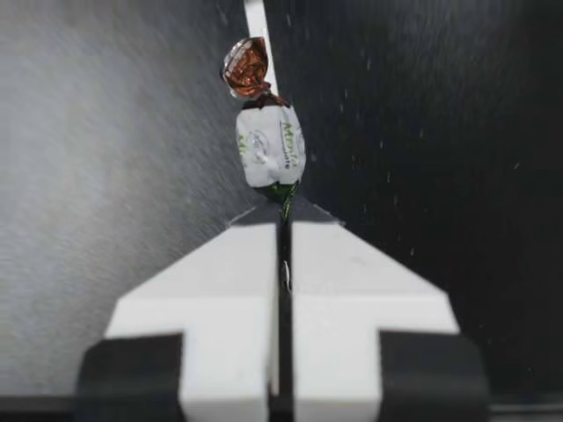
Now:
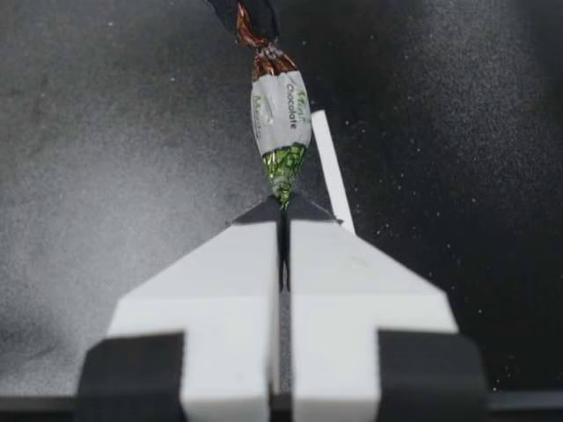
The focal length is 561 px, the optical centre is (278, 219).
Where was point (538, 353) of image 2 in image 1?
[466, 305]
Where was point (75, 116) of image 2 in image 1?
out of view
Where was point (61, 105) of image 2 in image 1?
out of view
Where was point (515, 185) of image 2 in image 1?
[469, 124]
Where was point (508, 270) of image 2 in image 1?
[448, 216]
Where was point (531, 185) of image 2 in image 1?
[487, 126]
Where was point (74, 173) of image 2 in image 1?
out of view
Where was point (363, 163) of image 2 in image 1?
[305, 78]
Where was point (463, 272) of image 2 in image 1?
[401, 215]
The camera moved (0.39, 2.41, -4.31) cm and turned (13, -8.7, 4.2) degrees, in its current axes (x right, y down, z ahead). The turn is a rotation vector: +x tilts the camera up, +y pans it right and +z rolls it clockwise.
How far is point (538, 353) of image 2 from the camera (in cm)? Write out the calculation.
In image 1: (466, 305)
Lens distortion: small
Without the rotation = (466, 305) rotated by (-13, 8.7, -4.2) degrees = (595, 434)
Parallax in y = 434 - 353 = 81 px
Pixels from centre = 434 - 219 = 215 px
Depth = (focal length * move down - pixels from centre * move ahead) / parallax = (561 * 2.41 - 215 * (-4.31)) / 81 = (1352.01 - (-926.65)) / 81 = 2278.66 / 81 = 28.1 cm
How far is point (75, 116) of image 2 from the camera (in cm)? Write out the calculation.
In image 1: out of view, so can't triangulate
Estimated depth ~ 38.1 cm
